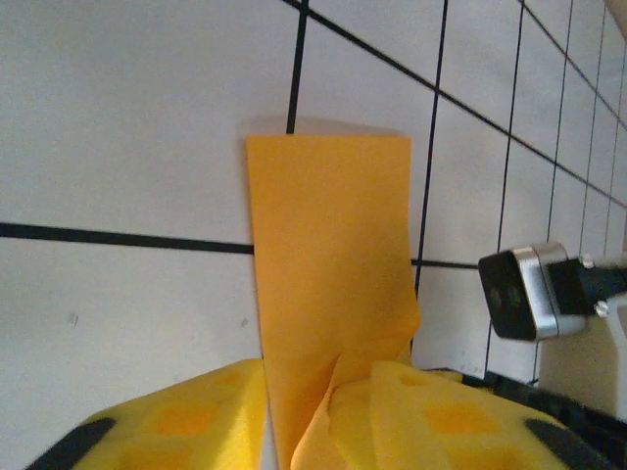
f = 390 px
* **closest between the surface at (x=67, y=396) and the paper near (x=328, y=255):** the surface at (x=67, y=396)
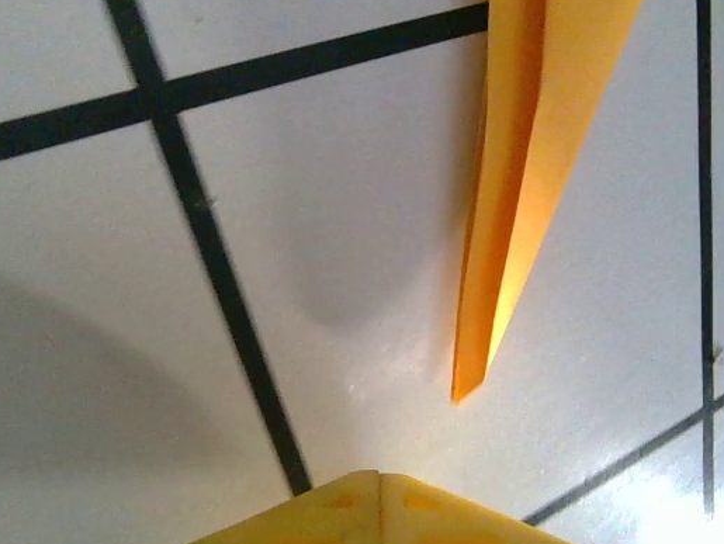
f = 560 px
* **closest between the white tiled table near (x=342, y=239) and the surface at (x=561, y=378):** the white tiled table near (x=342, y=239)
